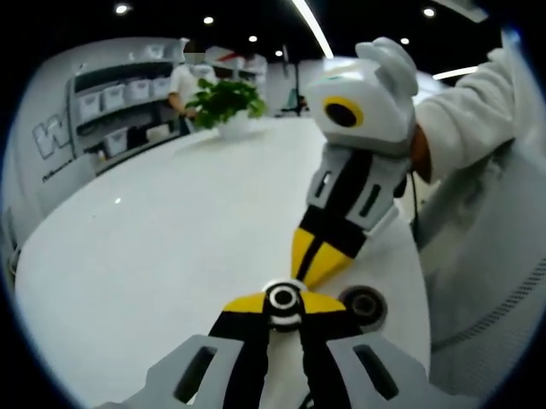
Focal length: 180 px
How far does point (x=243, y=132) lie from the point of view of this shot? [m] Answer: 0.776 m
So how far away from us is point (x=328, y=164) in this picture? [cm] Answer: 15.5 cm
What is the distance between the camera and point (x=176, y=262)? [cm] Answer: 17.3 cm
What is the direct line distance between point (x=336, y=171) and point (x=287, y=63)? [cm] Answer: 228.0 cm
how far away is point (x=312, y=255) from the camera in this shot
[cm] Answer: 14.7 cm
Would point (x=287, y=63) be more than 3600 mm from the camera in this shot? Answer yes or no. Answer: no
